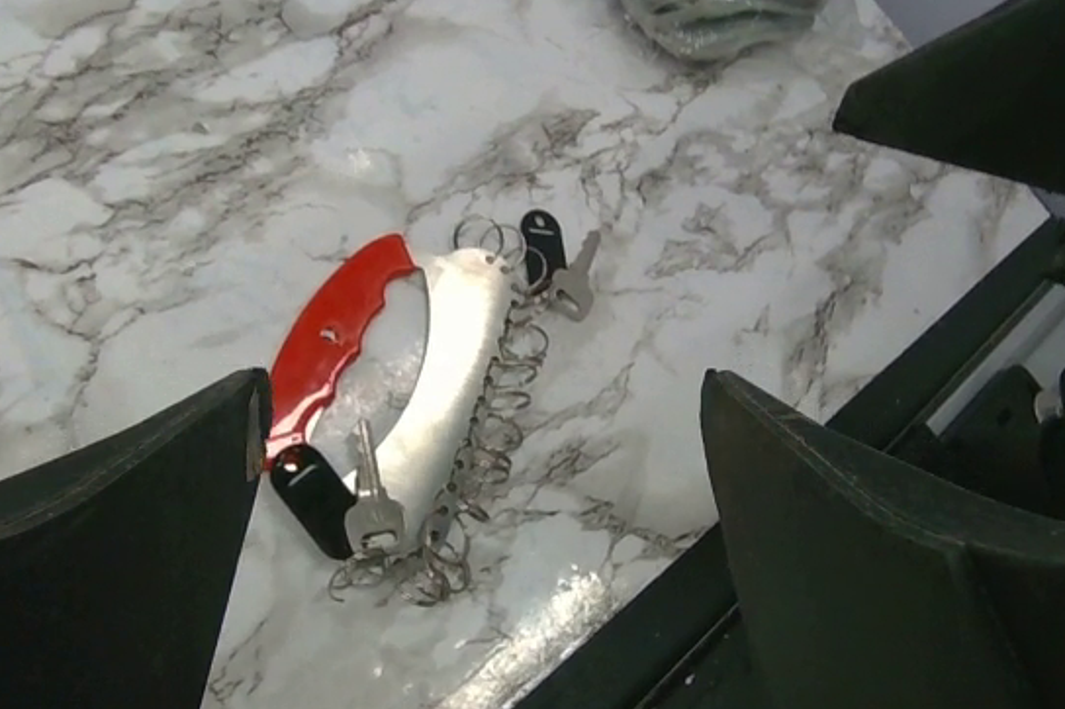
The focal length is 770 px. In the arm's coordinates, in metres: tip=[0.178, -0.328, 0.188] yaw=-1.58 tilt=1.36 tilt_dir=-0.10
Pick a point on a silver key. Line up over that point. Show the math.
Silver key: pixel (374, 519)
Spot straight below the gripper: (342, 530)
Error right in the image ≈ 0.012 m
Error up in the image ≈ 0.005 m
Image right, in the arm's axes = (cos(yaw), sin(yaw)) = (cos(-1.58), sin(-1.58)) = (-0.009, -1.000)
Image up, in the arm's axes = (-sin(yaw), cos(yaw)) = (1.000, -0.009)
Move = error right × image right + error up × image up = 0.012 × (-0.009, -1.000) + 0.005 × (1.000, -0.009) = (0.005, -0.012) m
Goal = tip + move = (0.178, -0.328) + (0.005, -0.012) = (0.183, -0.340) m
Distance to move = √(0.005² + (-0.012)²) = 0.013 m
Lined up already (within 0.02 m)? 0.013 < 0.02, so yes
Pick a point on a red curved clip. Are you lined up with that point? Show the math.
Red curved clip: pixel (325, 335)
Spot straight below the gripper: (342, 530)
Error right in the image ≈ -0.014 m
Error up in the image ≈ 0.079 m
Image right, in the arm's axes = (cos(yaw), sin(yaw)) = (cos(-1.58), sin(-1.58)) = (-0.009, -1.000)
Image up, in the arm's axes = (-sin(yaw), cos(yaw)) = (1.000, -0.009)
Move = error right × image right + error up × image up = -0.014 × (-0.009, -1.000) + 0.079 × (1.000, -0.009) = (0.079, 0.013) m
Goal = tip + move = (0.178, -0.328) + (0.079, 0.013) = (0.257, -0.315) m
Distance to move = √(0.079² + 0.013²) = 0.080 m
Lined up (within 0.02 m)? 0.080 ≥ 0.02, so no
